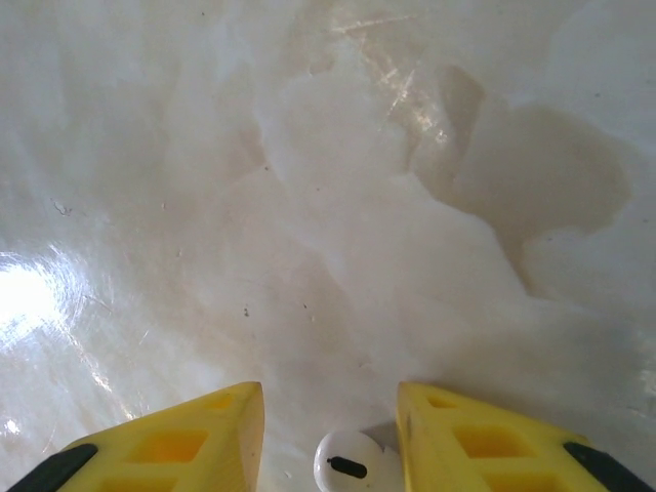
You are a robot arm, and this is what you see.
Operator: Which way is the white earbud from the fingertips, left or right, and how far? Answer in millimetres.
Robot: right: 5
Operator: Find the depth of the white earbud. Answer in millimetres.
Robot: 97
